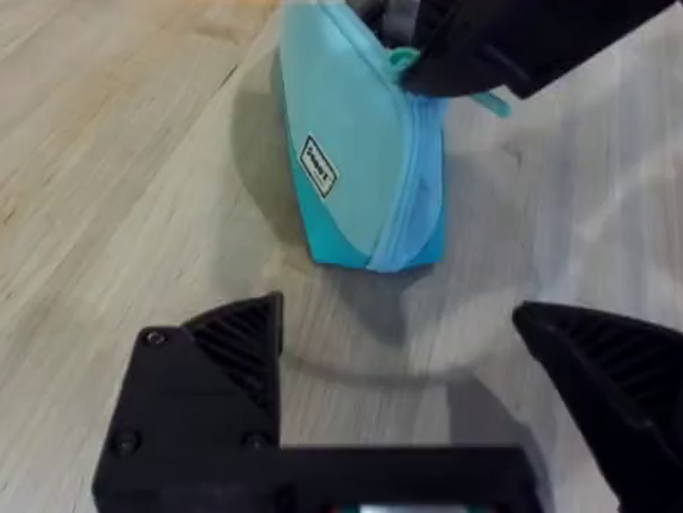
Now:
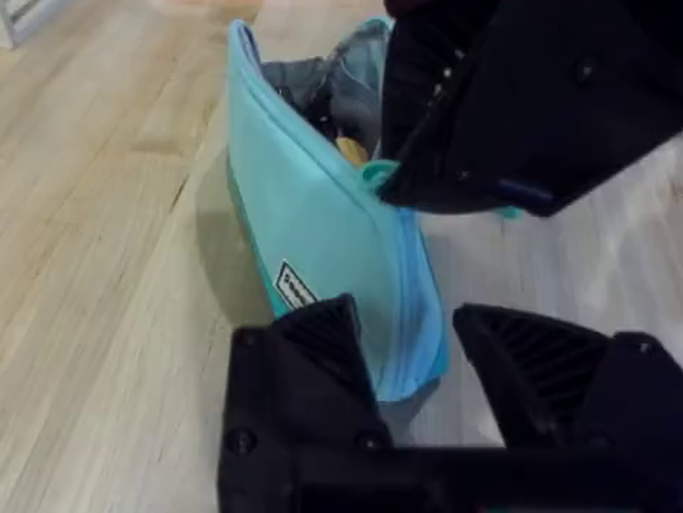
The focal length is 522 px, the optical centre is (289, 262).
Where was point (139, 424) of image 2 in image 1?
[165, 248]
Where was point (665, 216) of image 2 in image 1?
[674, 180]
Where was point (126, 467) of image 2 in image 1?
[149, 277]
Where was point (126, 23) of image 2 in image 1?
out of view
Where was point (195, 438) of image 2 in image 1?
[211, 269]
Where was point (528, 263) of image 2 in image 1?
[536, 194]
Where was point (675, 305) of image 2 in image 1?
[662, 253]
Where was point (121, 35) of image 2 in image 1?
out of view
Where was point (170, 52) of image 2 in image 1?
out of view
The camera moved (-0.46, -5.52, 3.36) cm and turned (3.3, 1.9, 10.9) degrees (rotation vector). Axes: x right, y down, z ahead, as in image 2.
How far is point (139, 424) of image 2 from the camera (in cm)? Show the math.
In image 1: (165, 248)
Lens distortion: small
Corrected for the turn = (165, 248) rotated by (-3.3, -1.9, -10.9) degrees = (149, 304)
Shift in y = 304 - 424 = -120 px
Pixels from centre = 304 - 262 = 42 px
Depth = (focal length * move down - pixels from centre * move ahead) / shift = (522 * (-5.52) - 42 * 3.36) / (-120) = (-2881.44 - 141.12) / (-120) = -3022.56 / (-120) = 25.2 cm
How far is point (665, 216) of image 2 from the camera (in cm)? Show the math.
In image 1: (674, 180)
Lens distortion: small
Corrected for the turn = (674, 180) rotated by (-3.3, -1.9, -10.9) degrees = (625, 145)
Shift in y = 145 - 216 = -71 px
Pixels from centre = 145 - 262 = -117 px
Depth = (focal length * move down - pixels from centre * move ahead) / shift = (522 * (-5.52) - (-117) * 3.36) / (-71) = (-2881.44 - (-393.12)) / (-71) = -2488.32 / (-71) = 35.0 cm
